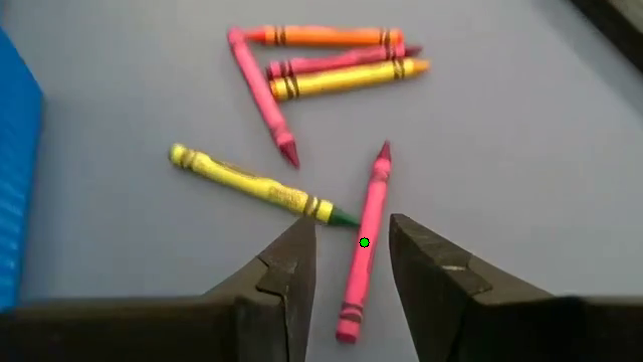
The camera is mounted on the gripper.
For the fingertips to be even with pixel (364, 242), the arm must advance 0.9 in.
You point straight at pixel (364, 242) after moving 0.3 in right and 0.7 in down.
